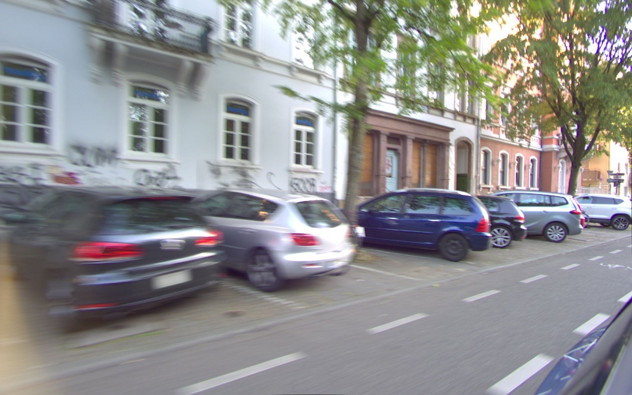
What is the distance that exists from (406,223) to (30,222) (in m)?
6.93

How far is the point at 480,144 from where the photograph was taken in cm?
1915

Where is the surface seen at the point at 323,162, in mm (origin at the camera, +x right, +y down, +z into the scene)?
(449, -1158, 12634)

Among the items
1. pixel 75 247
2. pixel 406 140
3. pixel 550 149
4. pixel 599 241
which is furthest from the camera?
pixel 550 149

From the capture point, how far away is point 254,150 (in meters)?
11.0

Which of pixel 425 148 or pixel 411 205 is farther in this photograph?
pixel 425 148

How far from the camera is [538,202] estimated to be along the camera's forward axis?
12.1 meters

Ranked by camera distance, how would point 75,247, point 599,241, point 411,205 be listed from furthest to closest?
point 599,241 → point 411,205 → point 75,247

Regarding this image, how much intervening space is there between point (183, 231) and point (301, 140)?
29.2 feet

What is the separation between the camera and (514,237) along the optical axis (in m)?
9.19

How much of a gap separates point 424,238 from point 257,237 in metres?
4.44

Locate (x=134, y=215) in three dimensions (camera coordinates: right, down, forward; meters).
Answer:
(-1.90, 0.22, 3.48)

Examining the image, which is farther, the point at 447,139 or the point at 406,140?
the point at 447,139

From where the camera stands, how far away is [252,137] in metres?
11.0

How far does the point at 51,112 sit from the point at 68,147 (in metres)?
0.87

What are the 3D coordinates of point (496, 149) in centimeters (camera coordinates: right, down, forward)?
(1155, -267, 2042)

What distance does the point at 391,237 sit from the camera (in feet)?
26.1

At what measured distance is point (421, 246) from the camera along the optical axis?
7.74 meters

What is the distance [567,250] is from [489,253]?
9.55 feet

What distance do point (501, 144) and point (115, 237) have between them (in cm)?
2278

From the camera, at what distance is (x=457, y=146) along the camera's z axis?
1793cm

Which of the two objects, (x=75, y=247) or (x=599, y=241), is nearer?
(x=75, y=247)

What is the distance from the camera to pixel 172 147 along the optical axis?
943cm
